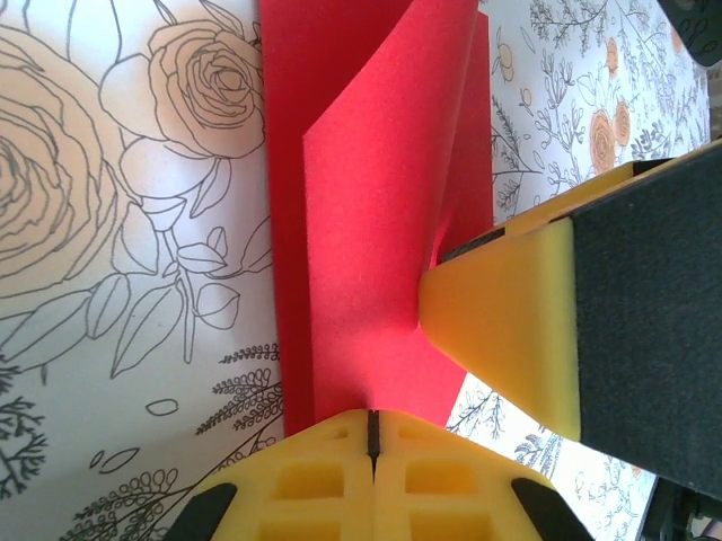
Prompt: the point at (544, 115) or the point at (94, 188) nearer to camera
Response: point at (94, 188)

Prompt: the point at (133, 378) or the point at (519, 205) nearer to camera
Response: point at (133, 378)

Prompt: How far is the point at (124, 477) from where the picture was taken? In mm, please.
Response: 74

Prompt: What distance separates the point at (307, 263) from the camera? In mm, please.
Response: 92

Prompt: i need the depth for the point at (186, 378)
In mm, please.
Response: 81

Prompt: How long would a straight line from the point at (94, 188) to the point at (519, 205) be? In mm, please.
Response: 145

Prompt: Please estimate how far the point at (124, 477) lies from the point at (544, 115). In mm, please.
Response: 192

